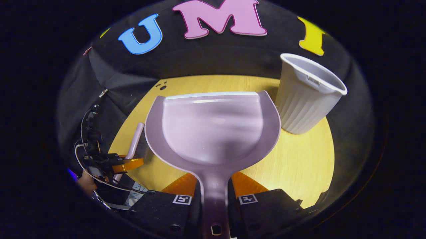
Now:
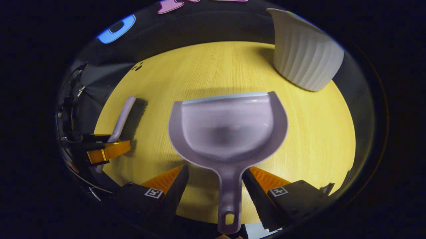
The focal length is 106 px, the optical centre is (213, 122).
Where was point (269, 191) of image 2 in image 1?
on the gripper
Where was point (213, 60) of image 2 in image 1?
hidden
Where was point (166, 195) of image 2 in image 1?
on the gripper
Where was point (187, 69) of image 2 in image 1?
hidden
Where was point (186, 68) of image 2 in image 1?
hidden
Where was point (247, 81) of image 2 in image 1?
hidden
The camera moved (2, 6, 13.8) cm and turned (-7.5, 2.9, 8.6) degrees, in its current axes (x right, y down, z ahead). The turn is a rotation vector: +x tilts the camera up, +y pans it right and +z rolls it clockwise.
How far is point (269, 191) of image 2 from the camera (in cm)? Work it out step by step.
Match in image 1: it moves with the camera, so can't triangulate
Depth ≈ 6.7 cm
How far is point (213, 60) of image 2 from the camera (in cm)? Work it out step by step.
Match in image 1: hidden, so can't triangulate
Depth ≈ 31.2 cm
